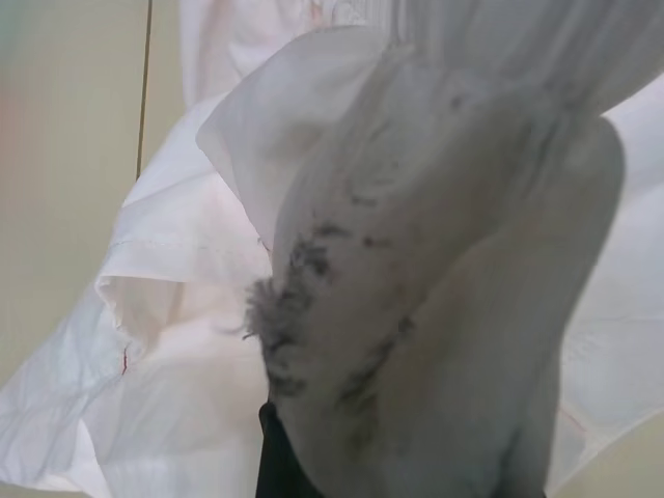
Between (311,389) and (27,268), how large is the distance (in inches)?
12.01

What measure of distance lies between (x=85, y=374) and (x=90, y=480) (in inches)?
1.64

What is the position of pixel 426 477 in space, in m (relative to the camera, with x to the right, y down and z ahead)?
(0.020, 0.047, 0.084)

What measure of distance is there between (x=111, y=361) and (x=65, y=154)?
219 millimetres

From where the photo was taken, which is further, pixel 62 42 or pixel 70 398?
pixel 62 42

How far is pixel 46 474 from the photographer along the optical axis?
0.166 metres

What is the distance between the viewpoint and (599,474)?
139 mm

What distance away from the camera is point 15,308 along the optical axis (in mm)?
300

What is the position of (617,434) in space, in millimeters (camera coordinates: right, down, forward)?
(100, 64, 139)

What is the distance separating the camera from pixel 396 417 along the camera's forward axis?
9.2 centimetres

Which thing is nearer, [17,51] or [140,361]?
[140,361]

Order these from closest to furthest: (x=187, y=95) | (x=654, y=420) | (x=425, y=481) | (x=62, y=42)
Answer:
(x=425, y=481) < (x=654, y=420) < (x=187, y=95) < (x=62, y=42)

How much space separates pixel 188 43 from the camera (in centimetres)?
26.3

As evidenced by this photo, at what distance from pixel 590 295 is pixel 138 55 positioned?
323mm

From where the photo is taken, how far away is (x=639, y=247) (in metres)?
0.149

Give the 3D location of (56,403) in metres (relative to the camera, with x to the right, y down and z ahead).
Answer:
(-0.119, 0.066, 0.174)

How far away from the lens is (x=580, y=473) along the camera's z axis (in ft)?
0.462

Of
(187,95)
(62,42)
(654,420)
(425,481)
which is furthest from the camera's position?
(62,42)

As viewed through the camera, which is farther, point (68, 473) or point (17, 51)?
point (17, 51)

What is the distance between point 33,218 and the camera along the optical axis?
1.025 ft

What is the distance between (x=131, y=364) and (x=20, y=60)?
1.204 ft

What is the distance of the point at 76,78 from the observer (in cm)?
32.7

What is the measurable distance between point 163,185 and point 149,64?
17.9 cm
